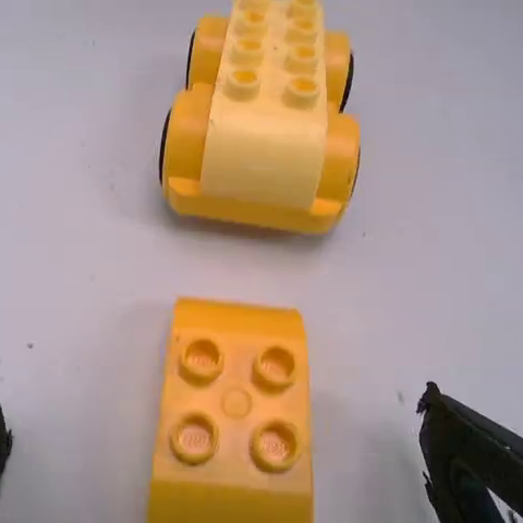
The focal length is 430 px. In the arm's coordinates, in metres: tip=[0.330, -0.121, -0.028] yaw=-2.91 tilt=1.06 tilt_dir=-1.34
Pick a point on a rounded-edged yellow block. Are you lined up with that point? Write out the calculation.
Rounded-edged yellow block: pixel (235, 464)
Spot straight below the gripper: (215, 419)
Error right in the picture ≈ 0.005 m
Error up in the picture ≈ -0.010 m
Picture right, in the arm's axes = (cos(yaw), sin(yaw)) = (cos(-2.91), sin(-2.91)) = (-0.973, -0.230)
Picture up, in the arm's axes = (-sin(yaw), cos(yaw)) = (0.230, -0.973)
Move = error right * picture right + error up * picture up = 0.005 * (-0.973, -0.230) + (-0.010) * (0.230, -0.973) = (-0.007, 0.009) m
Target = tip + move = (0.330, -0.121) + (-0.007, 0.009) = (0.323, -0.112) m
Distance to move = sqrt((-0.007)^2 + 0.009^2) = 0.011 m
Lined up (within 0.02 m)? 0.011 < 0.02, so yes
